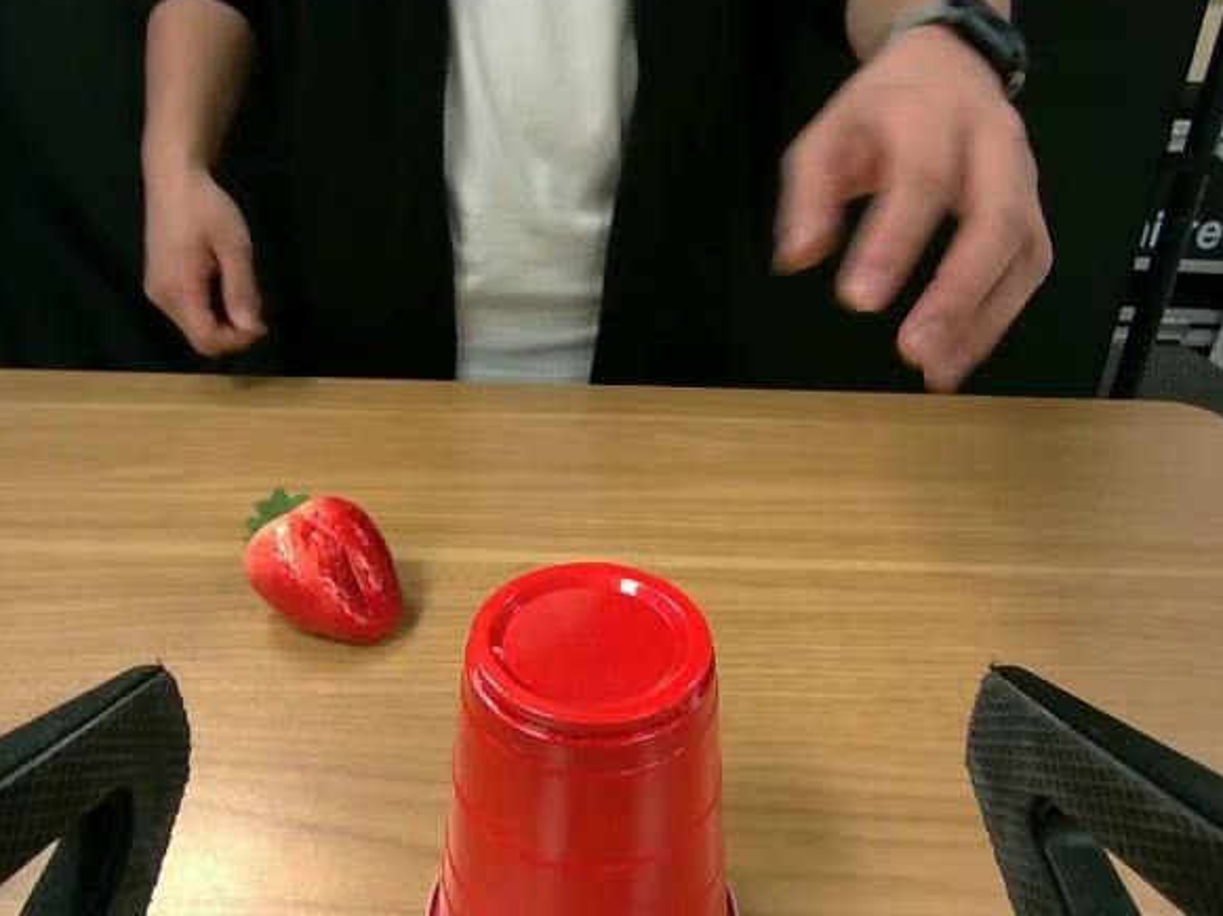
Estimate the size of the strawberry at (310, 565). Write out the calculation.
True span ~ 6.9 cm
Edge pixels: (244, 555), (396, 578)
Span in the image = sqrt((396 - 244)**2 + (578 - 555)**2) = 154 px
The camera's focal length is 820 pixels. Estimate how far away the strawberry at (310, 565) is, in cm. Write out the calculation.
Distance = focal length * true span / span in the image = 820 * 6.9 / 154 = 36.7 cm
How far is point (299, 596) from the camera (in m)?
0.36
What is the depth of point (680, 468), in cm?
52.1
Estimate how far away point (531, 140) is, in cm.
60.8
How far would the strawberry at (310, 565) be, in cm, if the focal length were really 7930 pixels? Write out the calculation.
Distance = focal length * true span / span in the image = 7930 * 6.9 / 154 = 355.3 cm
